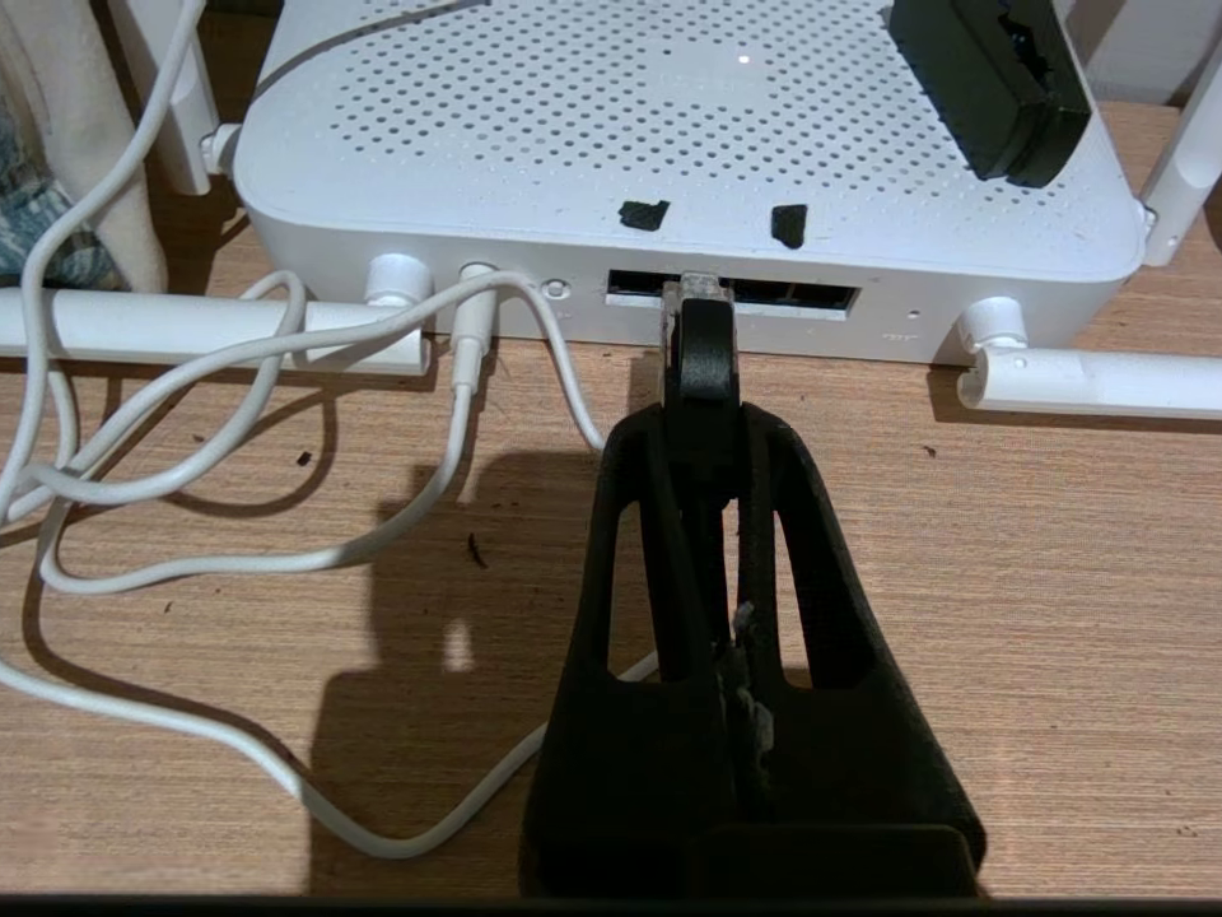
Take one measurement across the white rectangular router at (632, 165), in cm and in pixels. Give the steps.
True size ≈ 19.8 cm
Endpoints: (237, 142), (1131, 195)
Apparent size = √((1131 - 237)² + (195 - 142)²) = 896 px
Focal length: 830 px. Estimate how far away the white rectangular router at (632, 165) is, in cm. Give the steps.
Distance from the camera = focal length · true size / apparent size = 830 · 19.8 / 896 = 18.3 cm
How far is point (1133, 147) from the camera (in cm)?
25.1
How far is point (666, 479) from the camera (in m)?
0.111
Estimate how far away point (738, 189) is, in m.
0.176
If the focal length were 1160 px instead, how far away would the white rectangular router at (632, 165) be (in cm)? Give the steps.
Distance from the camera = focal length · true size / apparent size = 1160 · 19.8 / 896 = 25.6 cm
